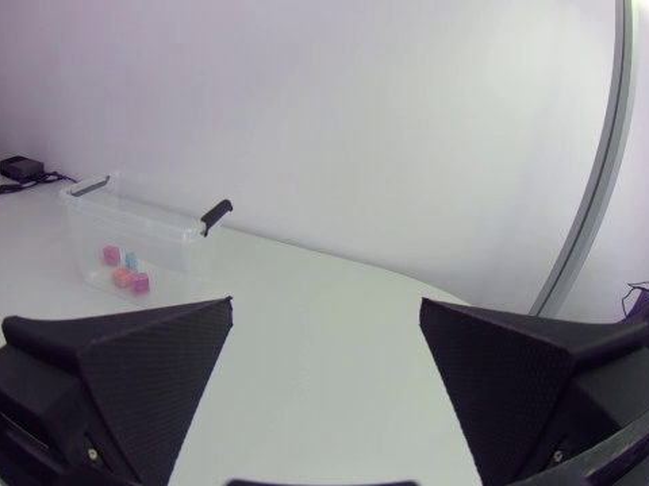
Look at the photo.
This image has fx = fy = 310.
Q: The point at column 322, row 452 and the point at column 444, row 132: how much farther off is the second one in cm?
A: 37
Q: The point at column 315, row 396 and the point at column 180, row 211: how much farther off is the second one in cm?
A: 14
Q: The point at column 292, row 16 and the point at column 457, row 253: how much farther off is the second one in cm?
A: 21
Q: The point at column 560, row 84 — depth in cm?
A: 58
